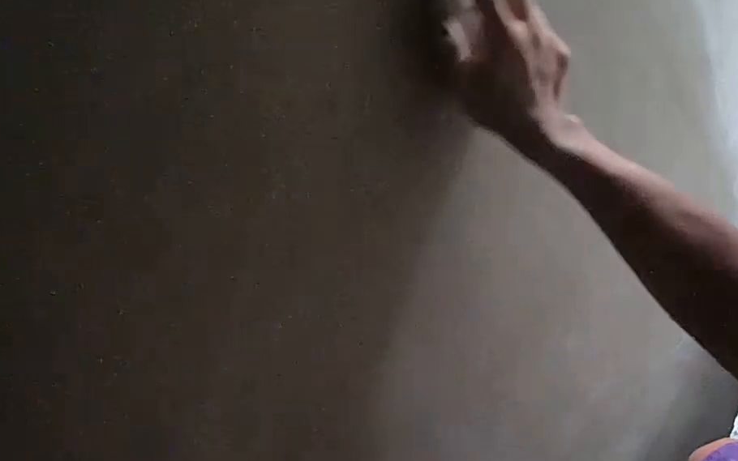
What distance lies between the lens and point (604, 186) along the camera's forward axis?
34.8cm

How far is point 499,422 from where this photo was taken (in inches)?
22.18

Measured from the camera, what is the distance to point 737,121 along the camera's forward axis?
72.4 centimetres

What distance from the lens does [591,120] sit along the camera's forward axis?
2.106 feet

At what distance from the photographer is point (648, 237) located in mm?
331

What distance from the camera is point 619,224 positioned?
0.348 meters

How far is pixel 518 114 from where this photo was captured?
375mm

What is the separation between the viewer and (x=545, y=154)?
37.4 cm
